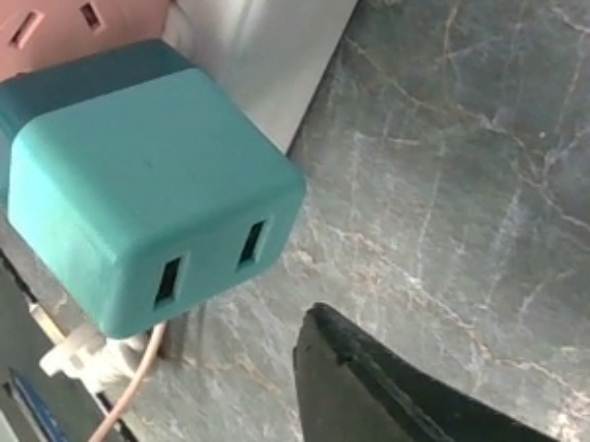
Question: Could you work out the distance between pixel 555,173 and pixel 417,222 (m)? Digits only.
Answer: 0.034

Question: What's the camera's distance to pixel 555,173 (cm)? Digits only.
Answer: 15.0

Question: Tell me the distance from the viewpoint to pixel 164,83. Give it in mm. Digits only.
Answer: 151

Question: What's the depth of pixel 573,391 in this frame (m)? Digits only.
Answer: 0.159

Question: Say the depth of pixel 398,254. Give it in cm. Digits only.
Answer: 18.3

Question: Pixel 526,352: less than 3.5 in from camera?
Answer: no

